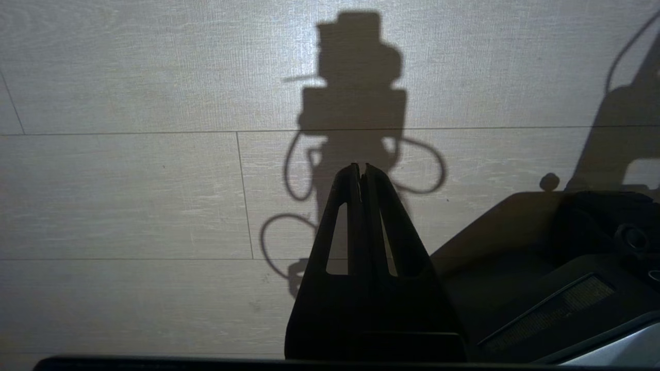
Depth to the spot at pixel <36, 334>, please. (Unit: centimetres) Roughly is fine. 58
dist the spot at pixel <85, 26> to the spot at pixel <192, 277>, in centimetres? Roughly is fine. 36
Can you tell if the spot at pixel <309, 84> is more than 50 cm away from the camera? no
Roughly how far is the spot at pixel <309, 84> from the spot at pixel <36, 334> in the actual scene, in centimetres? Roughly is fine. 65
How far does the camera sit from the spot at pixel <507, 113>, in centimetres? Roughly is fine. 42
Please give distance of the spot at pixel <301, 116> from the spot at pixel <507, 285>. (Unit: centimetres) Roughly is fine. 34
Ranking the spot at pixel <85, 26> and the spot at pixel <192, 277> by distance from the camera, which comes out farther? spot at pixel <192, 277>
From this vantage point, how far off is the spot at pixel <301, 116>, in centimetres? Roughly is fine. 42
